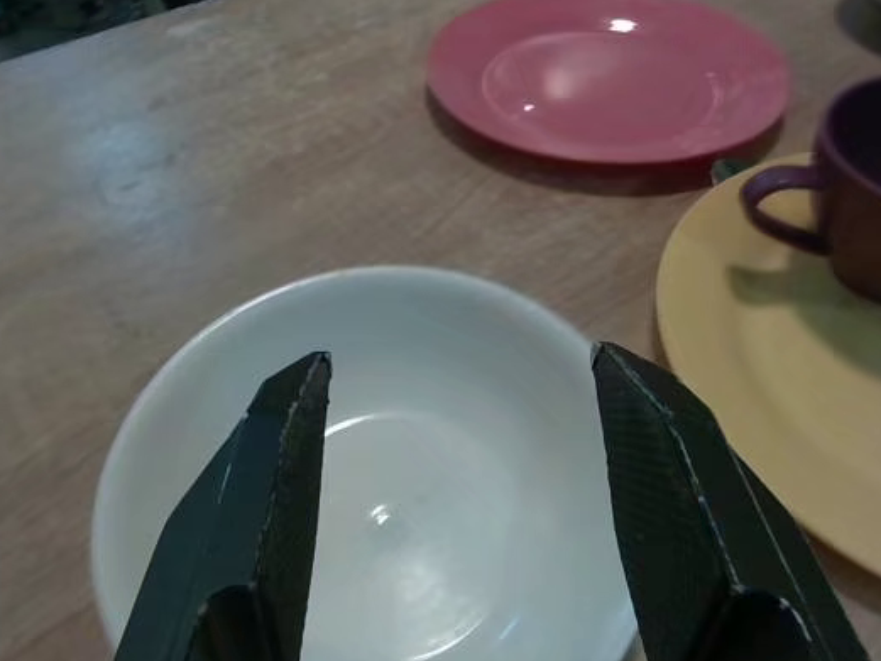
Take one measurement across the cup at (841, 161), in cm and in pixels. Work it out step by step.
Actual span ≈ 7.3 cm
Endpoints: (841, 95), (841, 279)
Span in the image = 279 − 95 = 184 px
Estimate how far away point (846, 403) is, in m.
0.247
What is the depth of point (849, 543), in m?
0.204
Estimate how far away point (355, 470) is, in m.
0.235
